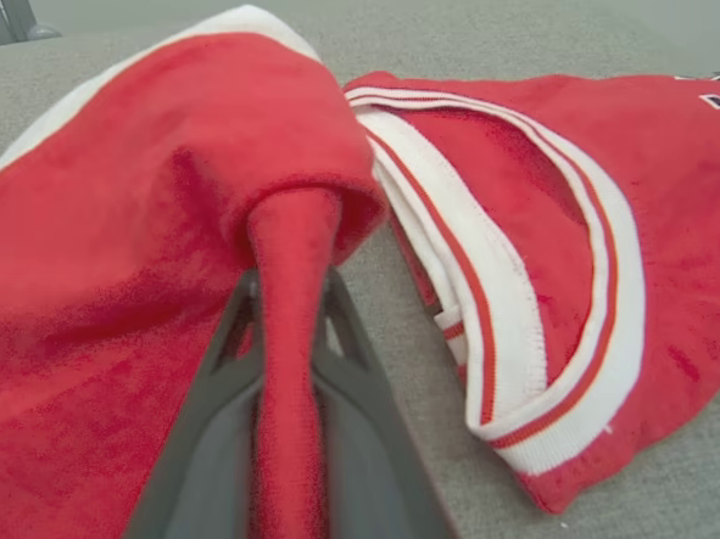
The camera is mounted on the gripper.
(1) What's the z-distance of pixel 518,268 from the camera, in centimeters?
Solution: About 19.9 centimeters from the camera.
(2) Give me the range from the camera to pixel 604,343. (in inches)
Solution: 7.4 inches.
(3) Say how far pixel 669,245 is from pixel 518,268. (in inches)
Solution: About 2.3 inches apart.
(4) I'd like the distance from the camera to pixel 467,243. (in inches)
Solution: Estimated at 7.9 inches.
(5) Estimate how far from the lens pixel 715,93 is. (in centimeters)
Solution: About 25.7 centimeters.
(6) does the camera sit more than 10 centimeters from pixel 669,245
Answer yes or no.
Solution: yes
